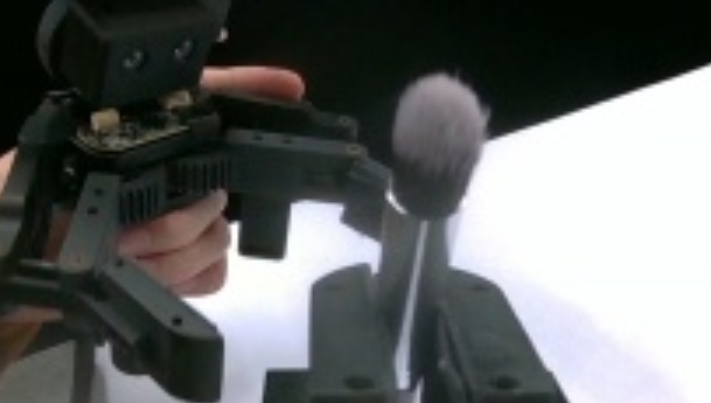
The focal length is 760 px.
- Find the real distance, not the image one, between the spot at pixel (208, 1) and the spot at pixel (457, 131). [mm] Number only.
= 191
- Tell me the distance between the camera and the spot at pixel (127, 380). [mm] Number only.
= 382
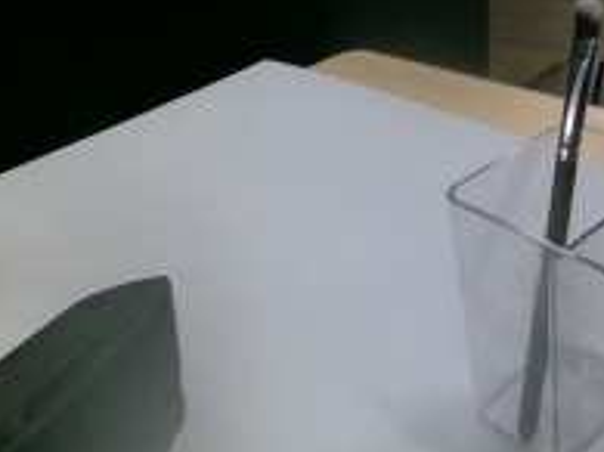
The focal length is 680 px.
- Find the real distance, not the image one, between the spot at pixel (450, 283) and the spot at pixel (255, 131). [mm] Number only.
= 243
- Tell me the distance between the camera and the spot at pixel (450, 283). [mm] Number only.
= 320
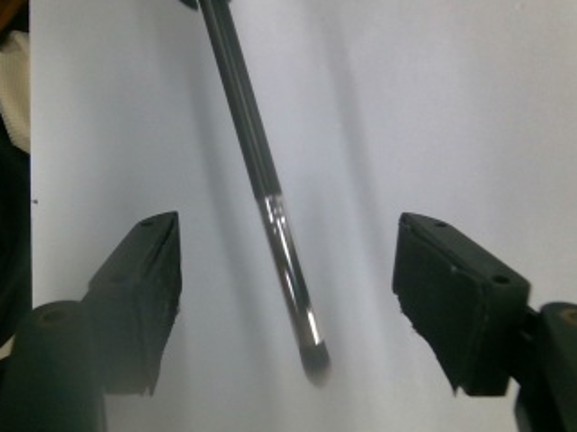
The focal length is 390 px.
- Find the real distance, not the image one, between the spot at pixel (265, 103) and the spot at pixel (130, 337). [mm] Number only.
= 128
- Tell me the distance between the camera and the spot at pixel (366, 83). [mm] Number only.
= 174
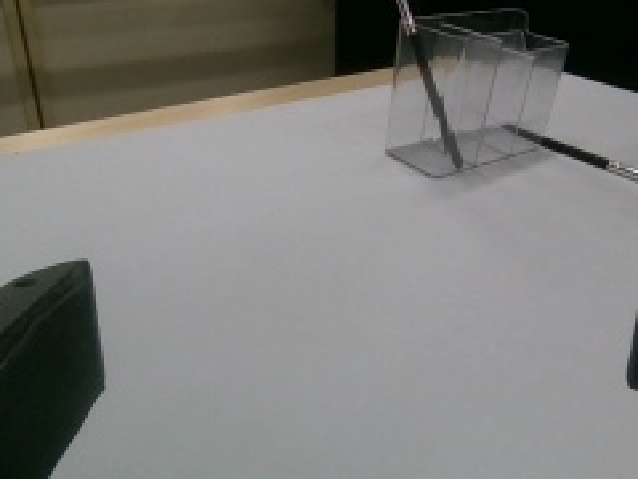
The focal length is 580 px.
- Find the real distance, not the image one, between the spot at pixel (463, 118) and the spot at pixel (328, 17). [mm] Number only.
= 1538
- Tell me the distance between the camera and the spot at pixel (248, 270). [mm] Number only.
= 310
